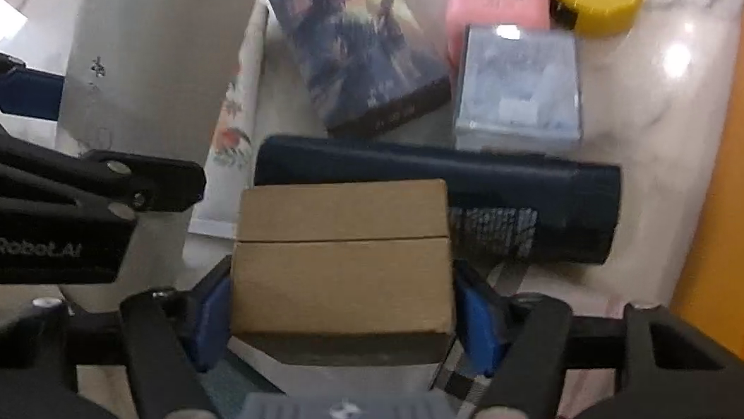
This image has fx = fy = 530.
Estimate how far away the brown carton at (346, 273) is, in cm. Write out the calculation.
Physical size ≈ 5.3 cm
Opposite edges: (234, 278), (450, 270)
Apparent size = √((450 - 234)² + (278 - 270)²) = 216 px
Depth = focal length × physical size / apparent size = 530 × 5.3 / 216 = 13.0 cm
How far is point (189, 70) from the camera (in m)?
0.166
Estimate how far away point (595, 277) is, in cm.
19.0
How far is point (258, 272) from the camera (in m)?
0.126
